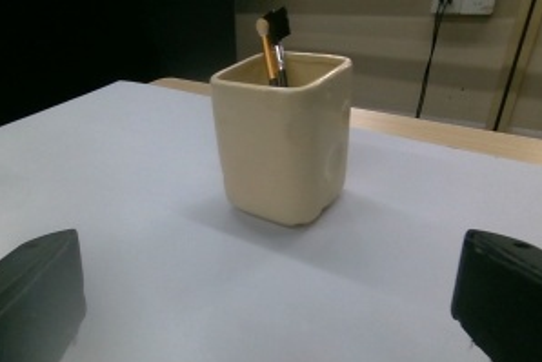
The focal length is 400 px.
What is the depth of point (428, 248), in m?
0.273
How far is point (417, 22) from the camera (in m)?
1.268
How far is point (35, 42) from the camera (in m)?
0.827
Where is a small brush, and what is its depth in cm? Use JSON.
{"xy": [268, 53], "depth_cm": 30.9}
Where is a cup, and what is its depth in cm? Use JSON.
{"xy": [284, 137], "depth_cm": 25.6}
